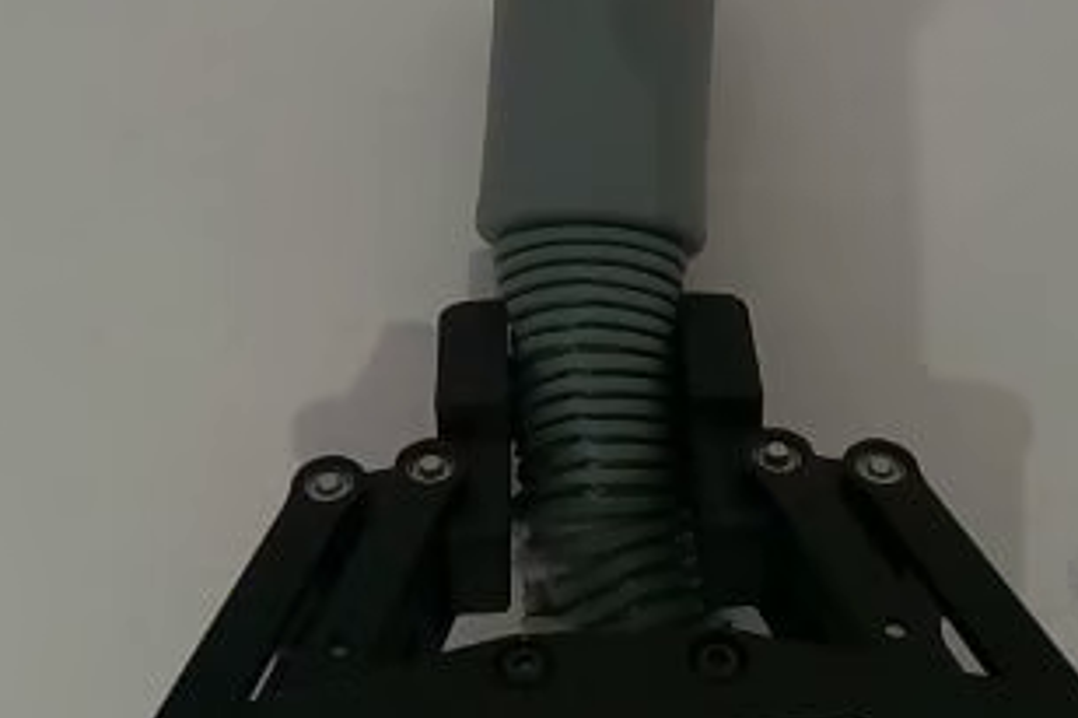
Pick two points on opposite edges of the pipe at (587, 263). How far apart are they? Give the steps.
Physical size ~ 2.3 cm
Edges: (493, 261), (682, 266)
Apparent size = sqrt((682 - 493)**2 + (266 - 261)**2) = 189 px
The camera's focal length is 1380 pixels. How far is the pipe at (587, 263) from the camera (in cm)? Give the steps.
Depth = focal length * physical size / apparent size = 1380 * 2.3 / 189 = 16.8 cm
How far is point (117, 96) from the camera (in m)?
0.197
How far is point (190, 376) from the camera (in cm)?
18.7
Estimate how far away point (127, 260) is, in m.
0.192
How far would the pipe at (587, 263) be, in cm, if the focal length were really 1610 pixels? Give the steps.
Depth = focal length * physical size / apparent size = 1610 * 2.3 / 189 = 19.6 cm
